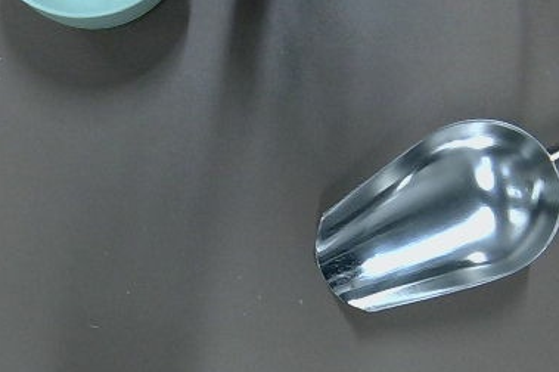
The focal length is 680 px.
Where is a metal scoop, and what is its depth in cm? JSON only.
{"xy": [462, 211], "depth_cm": 42.2}
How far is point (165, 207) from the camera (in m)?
0.46
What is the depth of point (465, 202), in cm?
42.2
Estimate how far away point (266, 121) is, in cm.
46.0
